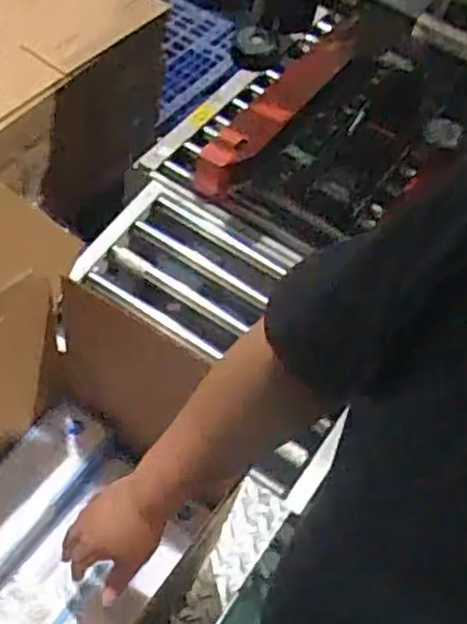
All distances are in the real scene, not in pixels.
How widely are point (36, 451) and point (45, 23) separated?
3.430 feet

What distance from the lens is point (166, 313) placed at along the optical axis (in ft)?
4.123

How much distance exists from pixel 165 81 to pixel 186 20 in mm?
286

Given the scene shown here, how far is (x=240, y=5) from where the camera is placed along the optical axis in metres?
2.478

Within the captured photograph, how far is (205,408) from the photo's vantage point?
529mm

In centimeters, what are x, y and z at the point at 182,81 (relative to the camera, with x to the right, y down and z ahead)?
(-16.8, -65.2, 213.7)

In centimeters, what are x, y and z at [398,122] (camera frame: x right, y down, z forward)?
(32.7, -37.4, 155.0)

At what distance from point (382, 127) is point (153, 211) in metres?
0.519

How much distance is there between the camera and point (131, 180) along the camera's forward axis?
4.587 ft

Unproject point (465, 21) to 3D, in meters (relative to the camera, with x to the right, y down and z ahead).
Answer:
(0.303, -0.378, 1.046)

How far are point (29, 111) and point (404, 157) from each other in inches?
29.99

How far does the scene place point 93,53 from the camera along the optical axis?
156.8cm

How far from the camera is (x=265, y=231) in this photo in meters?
1.383

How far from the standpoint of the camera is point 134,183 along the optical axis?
139.2 centimetres

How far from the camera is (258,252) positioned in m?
1.366

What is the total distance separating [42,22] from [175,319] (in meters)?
0.713

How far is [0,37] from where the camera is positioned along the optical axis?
56.38 inches

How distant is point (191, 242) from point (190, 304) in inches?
5.19
